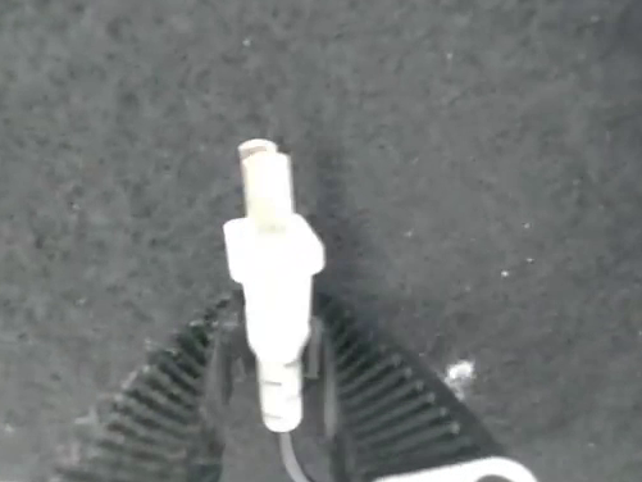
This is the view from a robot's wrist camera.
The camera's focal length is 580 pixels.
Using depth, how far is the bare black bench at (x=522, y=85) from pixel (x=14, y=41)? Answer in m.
0.087 metres
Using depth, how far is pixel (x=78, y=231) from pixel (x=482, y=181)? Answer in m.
0.077 metres
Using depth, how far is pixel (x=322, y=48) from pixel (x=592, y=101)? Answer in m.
0.050 metres
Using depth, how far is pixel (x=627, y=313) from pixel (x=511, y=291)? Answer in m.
0.027 metres
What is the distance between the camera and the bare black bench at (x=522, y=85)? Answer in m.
0.105 metres
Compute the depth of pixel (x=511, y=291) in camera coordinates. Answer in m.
0.123 metres
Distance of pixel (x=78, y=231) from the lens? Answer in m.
0.109 metres
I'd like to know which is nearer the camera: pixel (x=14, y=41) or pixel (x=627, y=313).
Pixel (x=14, y=41)
